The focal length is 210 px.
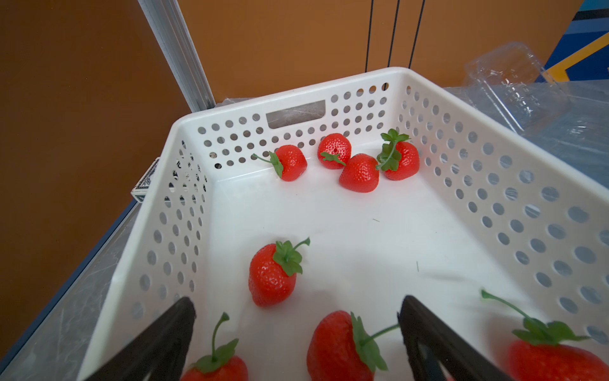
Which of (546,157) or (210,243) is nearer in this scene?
(546,157)

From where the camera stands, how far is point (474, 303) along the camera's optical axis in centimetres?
15.5

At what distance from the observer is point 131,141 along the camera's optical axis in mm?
306

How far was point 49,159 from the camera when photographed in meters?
0.218

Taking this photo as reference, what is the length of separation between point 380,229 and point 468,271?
0.234ft

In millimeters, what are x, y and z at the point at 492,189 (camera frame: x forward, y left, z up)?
(165, -150, -2)

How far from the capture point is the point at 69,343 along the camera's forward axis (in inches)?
6.75

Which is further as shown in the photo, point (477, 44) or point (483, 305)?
point (477, 44)

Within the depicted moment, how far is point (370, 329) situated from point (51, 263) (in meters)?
0.314

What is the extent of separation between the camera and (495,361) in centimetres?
13.4

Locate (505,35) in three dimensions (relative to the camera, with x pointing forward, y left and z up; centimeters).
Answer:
(32.8, -31.9, 21.9)

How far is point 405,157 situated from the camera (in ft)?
0.747

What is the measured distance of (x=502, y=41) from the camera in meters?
0.333

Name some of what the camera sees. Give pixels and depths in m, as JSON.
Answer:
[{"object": "white perforated basket", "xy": [297, 94], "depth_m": 0.234}, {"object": "strawberries", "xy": [359, 173], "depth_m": 0.226}]

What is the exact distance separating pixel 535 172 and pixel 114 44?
0.455m

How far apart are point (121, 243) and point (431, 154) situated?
34.7cm

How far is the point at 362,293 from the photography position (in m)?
0.169

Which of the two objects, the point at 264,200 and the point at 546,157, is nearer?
the point at 546,157
